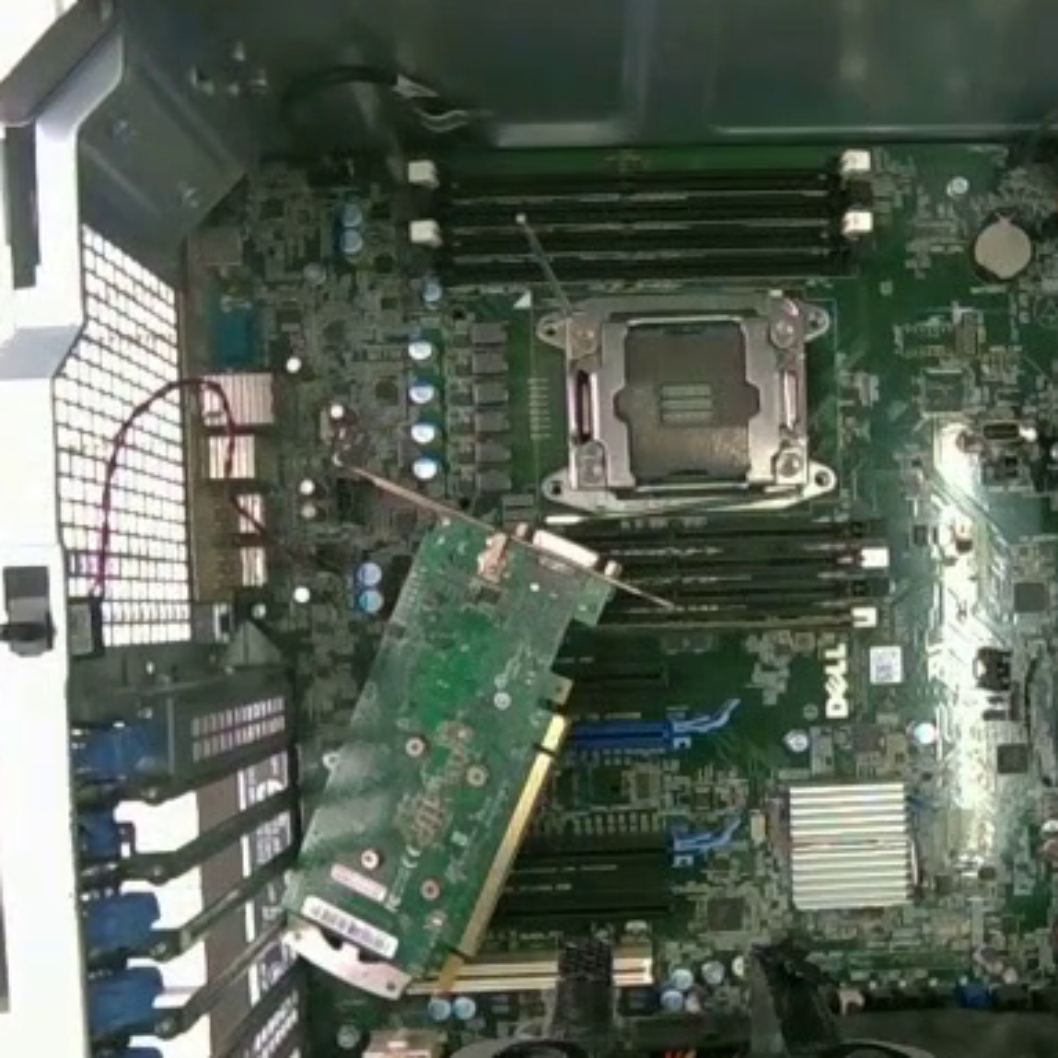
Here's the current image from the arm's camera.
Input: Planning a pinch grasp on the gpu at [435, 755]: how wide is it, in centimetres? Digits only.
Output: 6.6
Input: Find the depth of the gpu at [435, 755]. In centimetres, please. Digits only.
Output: 35.8
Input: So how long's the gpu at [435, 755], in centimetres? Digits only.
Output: 14.7
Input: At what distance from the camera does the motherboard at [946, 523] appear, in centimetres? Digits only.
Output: 38.9
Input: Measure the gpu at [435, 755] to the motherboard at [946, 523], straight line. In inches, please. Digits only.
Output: 7.7
